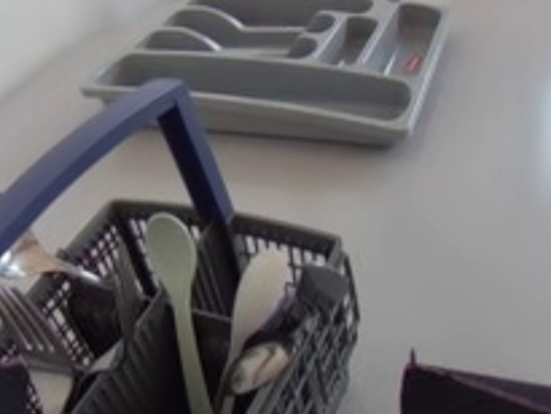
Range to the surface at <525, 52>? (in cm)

66.0 cm

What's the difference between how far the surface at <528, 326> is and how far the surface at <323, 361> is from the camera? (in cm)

8.1 cm

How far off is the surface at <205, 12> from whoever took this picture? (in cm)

76.5 cm

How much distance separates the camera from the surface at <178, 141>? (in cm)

28.7 cm

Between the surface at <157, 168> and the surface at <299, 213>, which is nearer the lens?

the surface at <299, 213>

